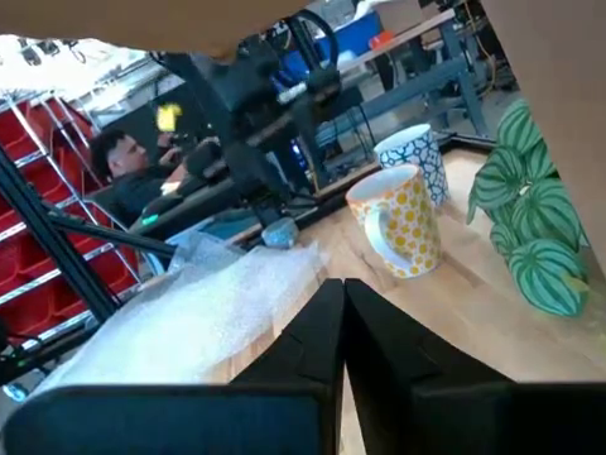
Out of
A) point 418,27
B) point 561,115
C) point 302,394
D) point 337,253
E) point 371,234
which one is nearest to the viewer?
point 302,394

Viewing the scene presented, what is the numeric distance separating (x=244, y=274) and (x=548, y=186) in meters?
0.45

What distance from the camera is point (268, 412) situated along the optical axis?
0.03m

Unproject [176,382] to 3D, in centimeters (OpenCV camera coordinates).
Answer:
(-14.4, 17.6, 46.3)

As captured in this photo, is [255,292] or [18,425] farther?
[255,292]

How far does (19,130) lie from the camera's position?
1.91m

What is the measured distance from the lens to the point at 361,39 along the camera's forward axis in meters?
2.34

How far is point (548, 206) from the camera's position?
29.8 cm

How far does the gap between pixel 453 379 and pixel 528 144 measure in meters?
0.34

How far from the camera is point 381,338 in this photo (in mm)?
71

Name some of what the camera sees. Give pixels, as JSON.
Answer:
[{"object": "person", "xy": [128, 159]}]

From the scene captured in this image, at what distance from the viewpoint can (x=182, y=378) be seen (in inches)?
18.21

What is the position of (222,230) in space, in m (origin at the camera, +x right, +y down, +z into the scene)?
(-0.157, 0.007, 0.803)

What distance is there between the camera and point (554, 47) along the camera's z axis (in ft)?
0.53

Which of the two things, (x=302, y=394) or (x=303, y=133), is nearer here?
(x=302, y=394)

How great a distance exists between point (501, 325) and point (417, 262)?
4.80 inches

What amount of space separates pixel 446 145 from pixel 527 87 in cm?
57.3

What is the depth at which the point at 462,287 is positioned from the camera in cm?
37.4
